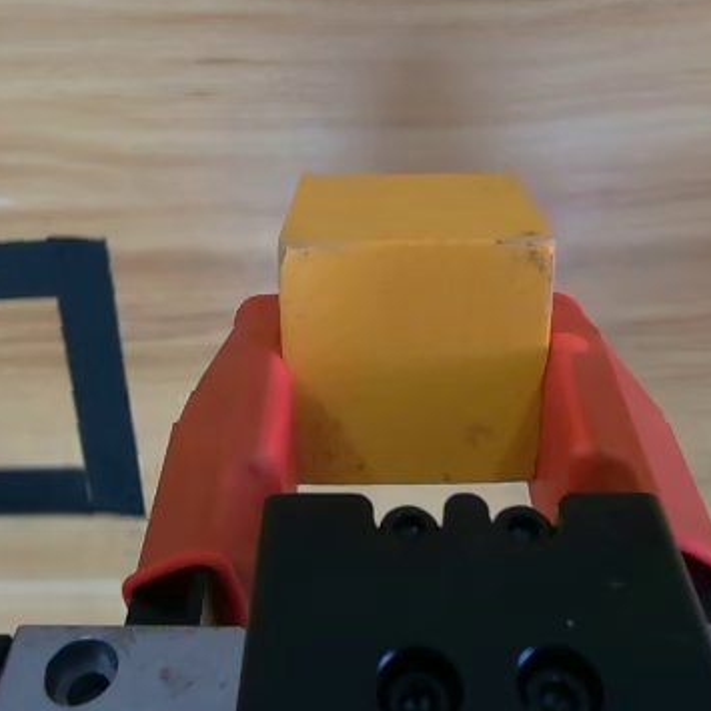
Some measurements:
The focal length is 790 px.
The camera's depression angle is 67°.
